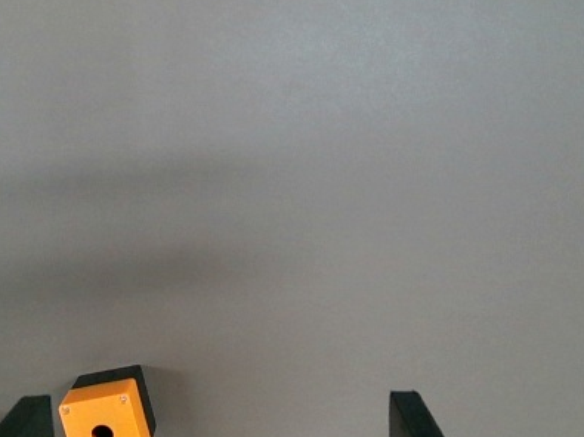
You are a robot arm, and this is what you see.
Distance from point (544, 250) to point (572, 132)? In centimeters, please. 12 centimeters
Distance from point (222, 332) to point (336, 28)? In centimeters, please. 33 centimeters
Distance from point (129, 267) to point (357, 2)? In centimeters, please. 35 centimeters
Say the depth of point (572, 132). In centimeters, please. 58 centimeters
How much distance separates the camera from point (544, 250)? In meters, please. 0.61 meters
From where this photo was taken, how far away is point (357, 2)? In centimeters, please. 54 centimeters
